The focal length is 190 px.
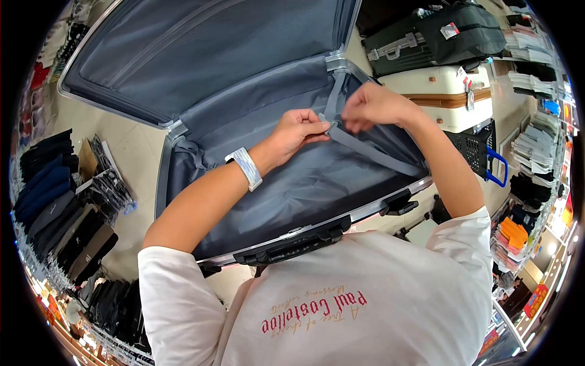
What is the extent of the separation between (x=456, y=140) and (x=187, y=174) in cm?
192.0

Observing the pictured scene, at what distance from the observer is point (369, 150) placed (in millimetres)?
333

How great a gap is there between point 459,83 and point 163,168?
1.149 metres

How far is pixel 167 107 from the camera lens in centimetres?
41.6

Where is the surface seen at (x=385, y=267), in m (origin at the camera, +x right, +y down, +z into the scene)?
(0.133, 0.137, 0.245)

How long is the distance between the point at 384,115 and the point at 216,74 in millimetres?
411

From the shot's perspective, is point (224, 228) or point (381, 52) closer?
point (224, 228)

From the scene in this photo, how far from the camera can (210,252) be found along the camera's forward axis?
422 millimetres

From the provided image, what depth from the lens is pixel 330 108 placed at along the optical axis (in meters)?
0.420

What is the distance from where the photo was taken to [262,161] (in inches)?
11.39

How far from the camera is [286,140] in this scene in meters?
0.293

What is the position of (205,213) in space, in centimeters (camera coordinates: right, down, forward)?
(-12.3, 4.7, 22.5)

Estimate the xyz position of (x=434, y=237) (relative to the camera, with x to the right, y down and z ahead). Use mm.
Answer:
(224, 97, 238)

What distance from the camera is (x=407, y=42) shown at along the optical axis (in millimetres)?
617

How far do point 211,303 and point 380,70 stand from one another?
137.4cm

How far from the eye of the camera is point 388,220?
5.460ft

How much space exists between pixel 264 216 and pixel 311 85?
40.6 cm

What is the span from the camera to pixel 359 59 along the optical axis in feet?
3.627

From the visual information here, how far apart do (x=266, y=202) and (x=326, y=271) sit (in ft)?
0.755
